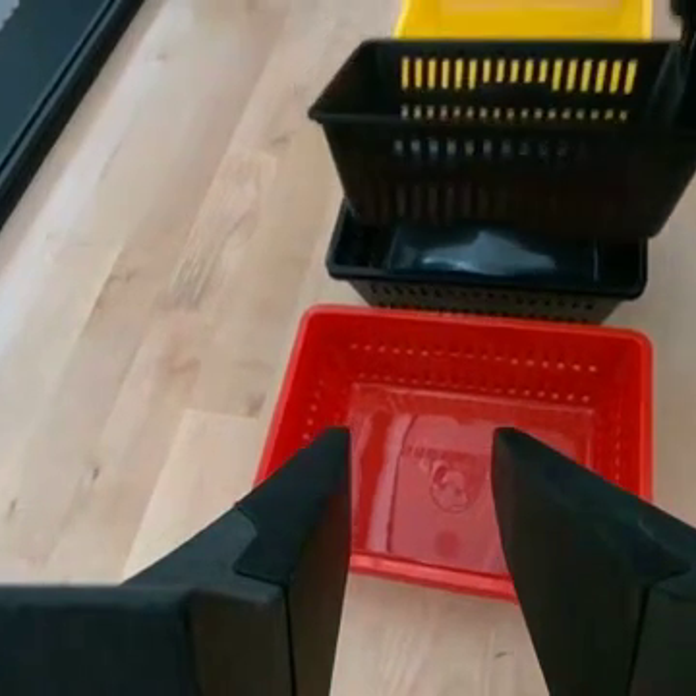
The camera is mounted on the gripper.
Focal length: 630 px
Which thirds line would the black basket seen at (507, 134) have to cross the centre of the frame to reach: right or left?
Left
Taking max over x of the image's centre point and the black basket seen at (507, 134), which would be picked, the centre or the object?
The object
